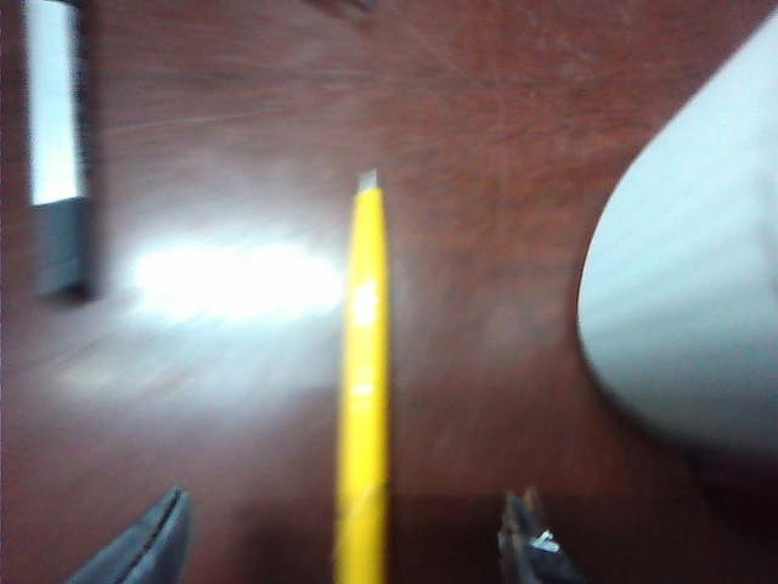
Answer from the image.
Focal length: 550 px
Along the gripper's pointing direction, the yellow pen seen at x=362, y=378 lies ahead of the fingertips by 3.8 centimetres.
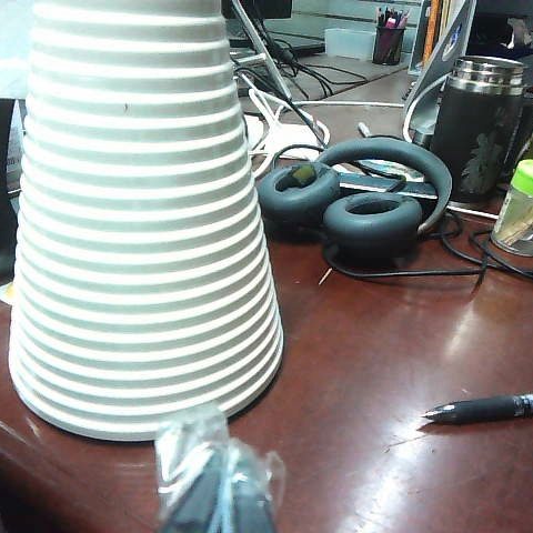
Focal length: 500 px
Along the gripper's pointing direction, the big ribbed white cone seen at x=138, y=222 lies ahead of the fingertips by 14.9 centimetres.
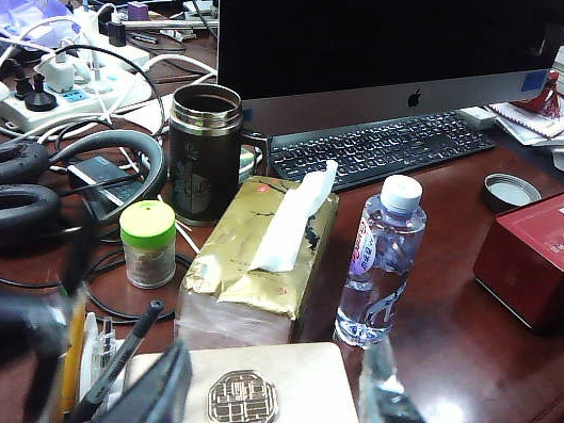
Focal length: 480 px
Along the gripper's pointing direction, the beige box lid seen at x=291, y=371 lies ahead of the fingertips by 15.7 centimetres.
